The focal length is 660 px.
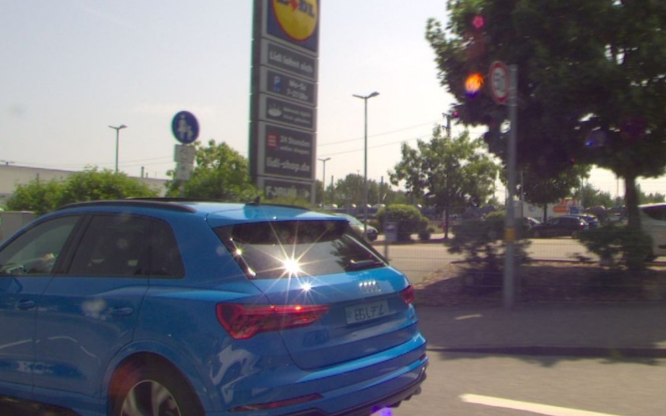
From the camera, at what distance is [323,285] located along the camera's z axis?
3.34 metres

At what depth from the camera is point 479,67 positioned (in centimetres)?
1184

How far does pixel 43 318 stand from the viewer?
14.3 ft

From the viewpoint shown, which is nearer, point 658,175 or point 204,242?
point 204,242

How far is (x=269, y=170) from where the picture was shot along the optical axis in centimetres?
1620

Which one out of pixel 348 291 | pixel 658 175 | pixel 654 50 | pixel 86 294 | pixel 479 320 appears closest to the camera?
pixel 348 291

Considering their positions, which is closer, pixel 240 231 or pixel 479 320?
pixel 240 231

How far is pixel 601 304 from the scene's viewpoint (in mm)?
9429

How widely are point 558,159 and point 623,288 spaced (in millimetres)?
3118

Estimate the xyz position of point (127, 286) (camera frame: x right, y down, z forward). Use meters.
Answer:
(-1.16, 0.43, 3.99)

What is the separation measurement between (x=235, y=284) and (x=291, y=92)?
1361cm

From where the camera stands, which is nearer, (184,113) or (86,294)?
(86,294)

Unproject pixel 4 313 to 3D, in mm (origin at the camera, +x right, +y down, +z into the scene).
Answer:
(-2120, 665, 4654)

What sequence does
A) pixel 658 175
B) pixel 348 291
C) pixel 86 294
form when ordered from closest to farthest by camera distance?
pixel 348 291, pixel 86 294, pixel 658 175

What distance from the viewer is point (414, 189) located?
1414 inches

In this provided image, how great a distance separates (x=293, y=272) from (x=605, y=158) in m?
8.21

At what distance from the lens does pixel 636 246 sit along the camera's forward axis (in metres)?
10.1

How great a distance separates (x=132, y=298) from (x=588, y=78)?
27.0 ft

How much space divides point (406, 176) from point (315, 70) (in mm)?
18899

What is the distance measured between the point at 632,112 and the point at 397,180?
85.6 feet

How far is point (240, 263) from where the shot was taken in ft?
11.6

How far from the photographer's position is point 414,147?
35490mm

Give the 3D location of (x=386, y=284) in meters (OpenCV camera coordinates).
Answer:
(0.29, 0.39, 3.47)
